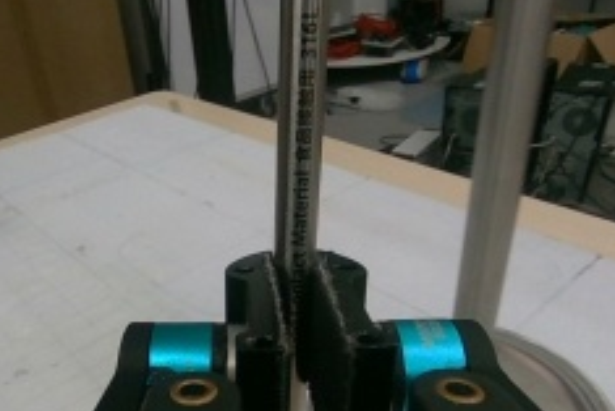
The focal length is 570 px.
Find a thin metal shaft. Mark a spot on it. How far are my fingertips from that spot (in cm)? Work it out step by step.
Where the fingertips would meet: at (277, 312), depth ≈ 11.2 cm
Thin metal shaft: at (524, 1), depth ≈ 17.3 cm
Ahead = object depth - fingertip depth = 17.3 - 11.2 = 6.1 cm
Right of the fingertips ≈ 8.1 cm
Down from the fingertips ≈ -9.2 cm
Total distance = sqrt(ahead^2 + right^2 + down^2) = sqrt(6.1^2 + 8.1^2 + (-9.2)^2) = 13.7 cm
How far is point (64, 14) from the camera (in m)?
1.962
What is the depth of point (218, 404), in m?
0.065
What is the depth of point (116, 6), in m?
2.086
